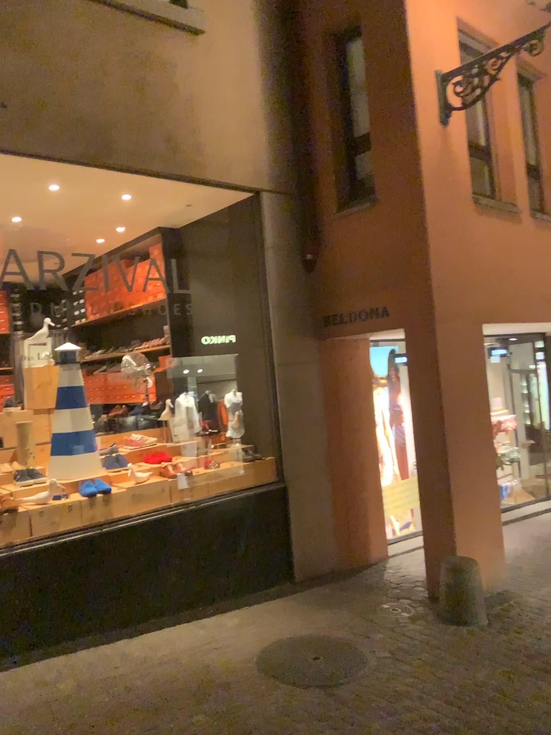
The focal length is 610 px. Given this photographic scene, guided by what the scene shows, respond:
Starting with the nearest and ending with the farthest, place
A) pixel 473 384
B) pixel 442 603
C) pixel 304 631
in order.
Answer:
pixel 304 631 < pixel 442 603 < pixel 473 384

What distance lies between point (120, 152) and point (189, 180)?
1.88ft

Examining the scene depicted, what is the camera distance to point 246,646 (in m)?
3.85

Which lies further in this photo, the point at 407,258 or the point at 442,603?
the point at 407,258

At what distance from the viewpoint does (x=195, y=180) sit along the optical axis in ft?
15.6

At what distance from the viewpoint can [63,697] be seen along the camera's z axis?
10.6 ft

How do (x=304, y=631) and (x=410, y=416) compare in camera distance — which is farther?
(x=410, y=416)

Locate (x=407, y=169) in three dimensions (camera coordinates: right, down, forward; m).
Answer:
(1.07, -1.52, 4.88)

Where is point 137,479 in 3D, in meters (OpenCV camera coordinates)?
(-1.01, 0.89, 4.53)

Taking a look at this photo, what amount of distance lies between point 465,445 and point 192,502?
2.15m

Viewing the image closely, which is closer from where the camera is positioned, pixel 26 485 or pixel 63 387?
pixel 26 485

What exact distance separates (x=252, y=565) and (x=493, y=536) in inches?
77.7

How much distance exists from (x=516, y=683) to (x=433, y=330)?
2.45 metres

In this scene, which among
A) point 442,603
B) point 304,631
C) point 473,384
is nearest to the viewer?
point 304,631

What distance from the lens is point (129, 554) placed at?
4301 millimetres

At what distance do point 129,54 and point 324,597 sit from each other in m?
4.36

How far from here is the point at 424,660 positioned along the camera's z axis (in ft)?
11.9

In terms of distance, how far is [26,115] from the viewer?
3982 millimetres

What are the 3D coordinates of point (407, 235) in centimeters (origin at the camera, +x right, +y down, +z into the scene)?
(105, -98, 481)

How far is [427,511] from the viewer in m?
4.79

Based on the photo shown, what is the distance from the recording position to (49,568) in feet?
12.9

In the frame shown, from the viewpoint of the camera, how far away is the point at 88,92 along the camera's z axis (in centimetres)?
427

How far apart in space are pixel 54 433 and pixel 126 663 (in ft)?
5.62
